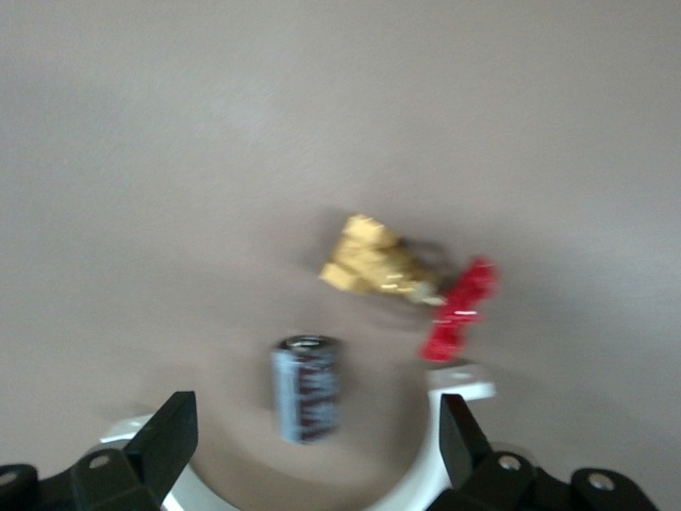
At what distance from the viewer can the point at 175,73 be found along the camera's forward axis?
0.208 m

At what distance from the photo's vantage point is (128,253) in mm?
223

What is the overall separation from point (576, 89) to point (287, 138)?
14.1cm

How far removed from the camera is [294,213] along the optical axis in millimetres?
213

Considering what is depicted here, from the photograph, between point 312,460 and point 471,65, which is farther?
point 312,460

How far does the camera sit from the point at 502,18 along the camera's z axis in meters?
0.193

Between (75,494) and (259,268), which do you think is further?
(259,268)

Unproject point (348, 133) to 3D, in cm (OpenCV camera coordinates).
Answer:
(0.2, -6.3, 20.5)

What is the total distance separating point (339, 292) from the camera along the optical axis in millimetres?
216

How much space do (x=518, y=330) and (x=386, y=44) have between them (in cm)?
15.7

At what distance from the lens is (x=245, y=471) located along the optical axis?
0.234 meters

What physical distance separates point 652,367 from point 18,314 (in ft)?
1.130

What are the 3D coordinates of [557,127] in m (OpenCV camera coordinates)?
(0.103, -0.064, 0.197)

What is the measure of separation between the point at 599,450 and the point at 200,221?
24.4 cm

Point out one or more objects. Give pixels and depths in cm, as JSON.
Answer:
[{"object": "small grey-blue capacitor", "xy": [309, 389], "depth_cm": 20.2}]

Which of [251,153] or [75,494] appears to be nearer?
[75,494]

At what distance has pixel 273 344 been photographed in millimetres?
223

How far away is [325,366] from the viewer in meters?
0.208
